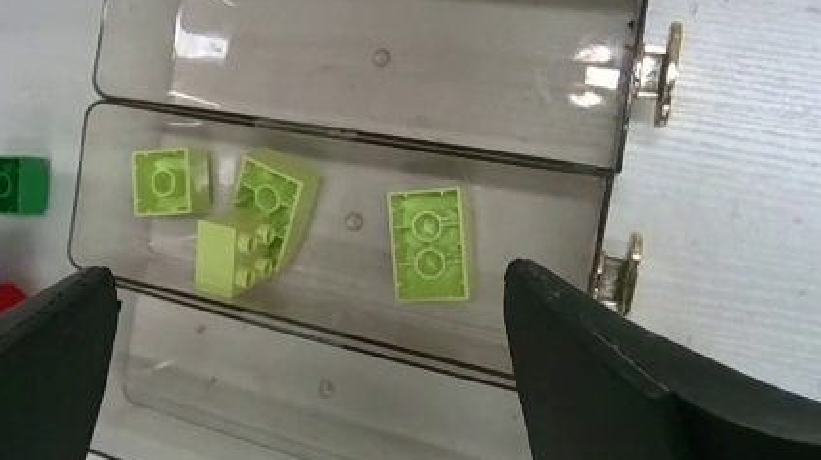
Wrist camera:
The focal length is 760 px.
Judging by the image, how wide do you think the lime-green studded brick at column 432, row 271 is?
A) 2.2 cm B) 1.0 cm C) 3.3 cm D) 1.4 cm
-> C)
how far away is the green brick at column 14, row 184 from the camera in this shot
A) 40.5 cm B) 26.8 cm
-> A)
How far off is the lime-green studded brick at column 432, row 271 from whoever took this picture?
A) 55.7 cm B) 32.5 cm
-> B)
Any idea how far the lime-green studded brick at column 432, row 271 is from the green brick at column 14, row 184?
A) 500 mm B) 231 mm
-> B)
